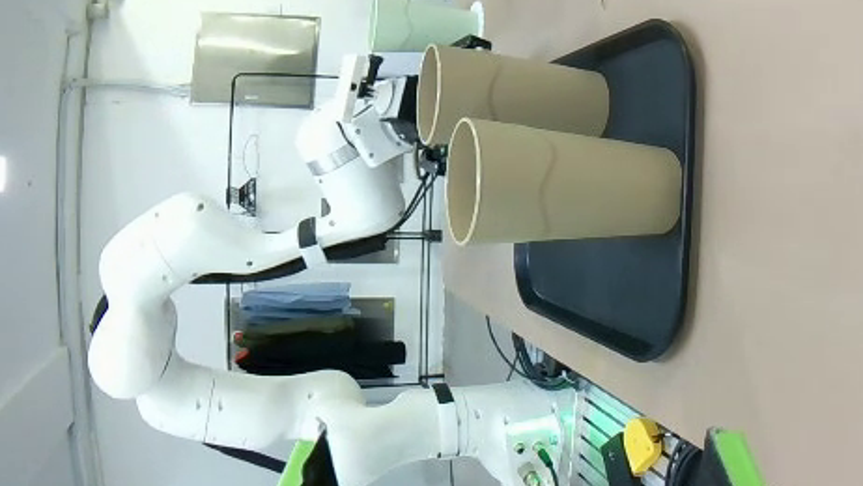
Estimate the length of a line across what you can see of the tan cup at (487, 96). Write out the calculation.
True span ≈ 16.8 cm
Edges: (419, 96), (608, 96)
Span in the image = 608 - 419 = 189 px
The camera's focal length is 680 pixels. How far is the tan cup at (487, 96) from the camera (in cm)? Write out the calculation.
Distance from the camera = focal length * true span / span in the image = 680 * 16.8 / 189 = 60.4 cm
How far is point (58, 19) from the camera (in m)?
3.303
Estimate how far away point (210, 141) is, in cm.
406.1
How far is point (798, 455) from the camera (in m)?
0.361
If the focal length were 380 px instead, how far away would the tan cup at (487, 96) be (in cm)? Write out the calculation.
Distance from the camera = focal length * true span / span in the image = 380 * 16.8 / 189 = 33.8 cm
